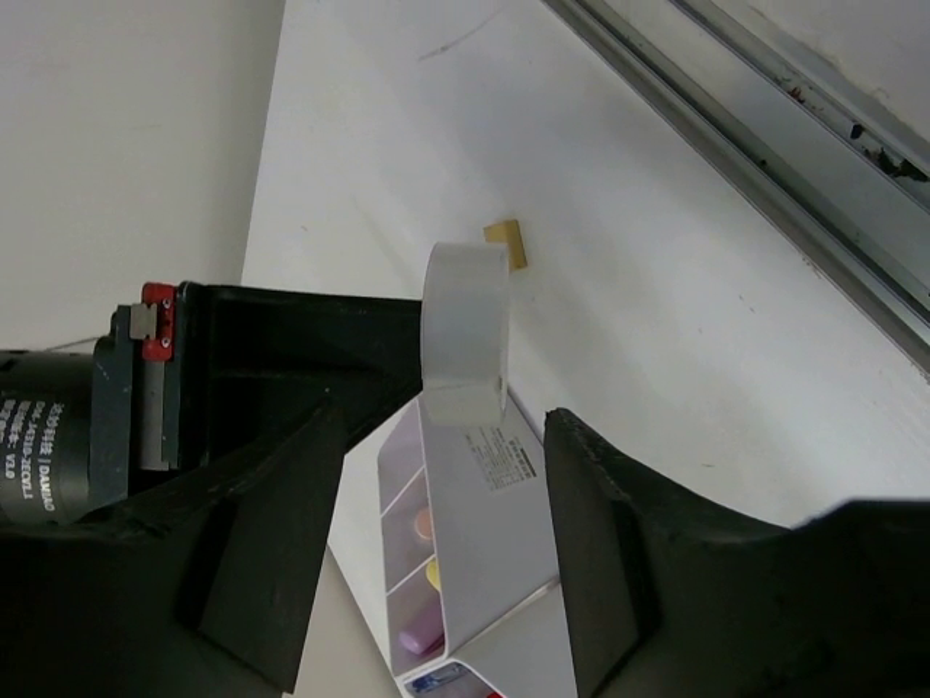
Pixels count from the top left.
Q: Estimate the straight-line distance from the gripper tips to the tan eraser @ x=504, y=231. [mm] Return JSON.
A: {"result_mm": 236}
